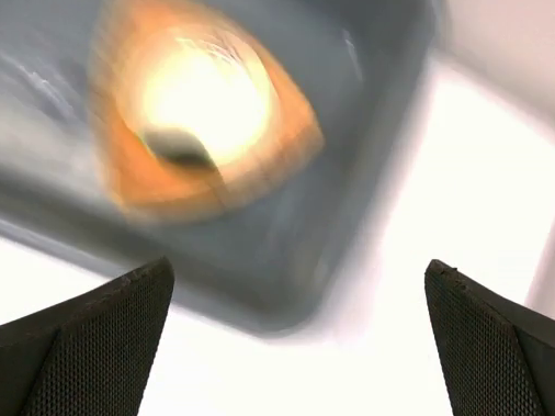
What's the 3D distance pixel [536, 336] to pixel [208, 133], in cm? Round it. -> That's roughly 41 cm.
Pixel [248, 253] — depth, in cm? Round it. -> Approximately 48 cm.
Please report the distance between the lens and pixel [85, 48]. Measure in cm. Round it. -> 46 cm, roughly.
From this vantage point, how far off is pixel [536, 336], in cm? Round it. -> It's roughly 8 cm from the lens.
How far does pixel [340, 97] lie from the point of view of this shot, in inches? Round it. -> The camera is 20 in from pixel [340, 97].
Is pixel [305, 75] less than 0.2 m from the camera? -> No.
